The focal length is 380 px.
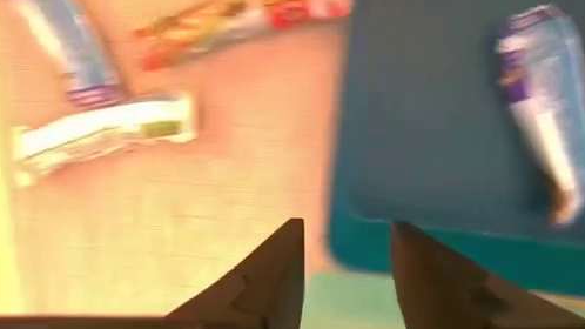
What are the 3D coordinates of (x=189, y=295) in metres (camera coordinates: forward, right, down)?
(0.292, -0.078, 0.101)

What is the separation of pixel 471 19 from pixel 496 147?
8.2 centimetres

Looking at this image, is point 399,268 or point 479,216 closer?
point 399,268

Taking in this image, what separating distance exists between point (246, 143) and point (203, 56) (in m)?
0.06

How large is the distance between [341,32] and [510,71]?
0.10 metres

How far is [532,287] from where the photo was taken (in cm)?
18.6

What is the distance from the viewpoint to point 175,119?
253 millimetres

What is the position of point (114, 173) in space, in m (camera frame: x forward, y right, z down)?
(0.283, -0.130, 0.007)

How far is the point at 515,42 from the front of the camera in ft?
0.68

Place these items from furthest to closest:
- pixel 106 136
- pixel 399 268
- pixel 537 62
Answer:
pixel 106 136 > pixel 537 62 > pixel 399 268

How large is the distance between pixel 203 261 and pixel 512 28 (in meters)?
0.26

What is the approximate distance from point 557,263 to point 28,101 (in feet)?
1.21

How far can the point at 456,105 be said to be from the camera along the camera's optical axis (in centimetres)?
23.8

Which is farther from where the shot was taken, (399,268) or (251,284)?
(399,268)

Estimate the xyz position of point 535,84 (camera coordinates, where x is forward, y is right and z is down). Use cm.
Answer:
(20.6, 13.7, -4.5)

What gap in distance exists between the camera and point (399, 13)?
234mm

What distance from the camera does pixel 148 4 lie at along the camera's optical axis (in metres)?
0.26

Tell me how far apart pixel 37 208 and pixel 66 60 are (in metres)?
0.12

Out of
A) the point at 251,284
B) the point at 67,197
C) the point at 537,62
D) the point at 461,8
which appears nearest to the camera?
the point at 251,284

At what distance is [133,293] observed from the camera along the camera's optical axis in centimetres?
29.9

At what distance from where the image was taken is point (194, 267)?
287 mm

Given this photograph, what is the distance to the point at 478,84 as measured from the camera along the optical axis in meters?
0.23

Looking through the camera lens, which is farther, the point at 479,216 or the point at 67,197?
the point at 67,197
